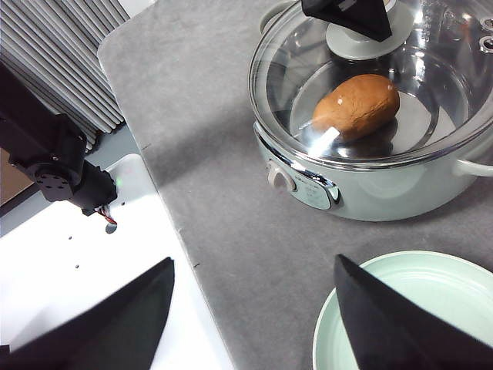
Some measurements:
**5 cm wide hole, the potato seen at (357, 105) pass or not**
No.

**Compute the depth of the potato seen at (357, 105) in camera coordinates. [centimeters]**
35 cm.

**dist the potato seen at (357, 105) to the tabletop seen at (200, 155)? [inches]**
I'd say 10 in.

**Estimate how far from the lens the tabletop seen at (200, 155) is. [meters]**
About 0.51 m from the camera.

